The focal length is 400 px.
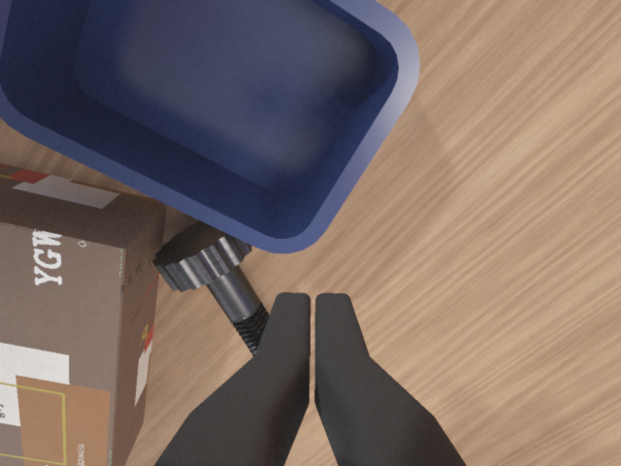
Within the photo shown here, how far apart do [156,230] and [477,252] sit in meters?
0.175

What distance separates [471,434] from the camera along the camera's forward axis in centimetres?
29.1

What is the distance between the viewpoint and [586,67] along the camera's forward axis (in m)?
0.180

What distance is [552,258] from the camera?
0.738 ft

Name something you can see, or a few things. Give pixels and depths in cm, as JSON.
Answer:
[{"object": "bin", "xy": [213, 101], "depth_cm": 18.5}, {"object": "box", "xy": [74, 318], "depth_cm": 17.8}, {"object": "bolt", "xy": [207, 263], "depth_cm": 17.4}]

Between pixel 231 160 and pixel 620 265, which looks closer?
pixel 231 160

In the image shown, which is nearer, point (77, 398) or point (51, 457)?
point (77, 398)

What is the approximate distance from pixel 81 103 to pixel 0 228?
62 millimetres

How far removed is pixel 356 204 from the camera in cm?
21.1

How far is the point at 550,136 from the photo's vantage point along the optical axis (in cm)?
19.4

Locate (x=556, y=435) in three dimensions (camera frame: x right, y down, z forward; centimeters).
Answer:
(18.1, 14.9, 29.2)

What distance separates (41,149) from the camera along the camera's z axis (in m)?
0.198

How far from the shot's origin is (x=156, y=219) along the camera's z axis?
0.649ft

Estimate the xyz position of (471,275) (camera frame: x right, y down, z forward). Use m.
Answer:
(0.093, 0.025, 0.230)

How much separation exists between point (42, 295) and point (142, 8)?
131 millimetres

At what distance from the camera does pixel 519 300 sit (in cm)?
23.8

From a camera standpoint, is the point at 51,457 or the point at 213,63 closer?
the point at 213,63

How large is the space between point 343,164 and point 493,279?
0.434 ft
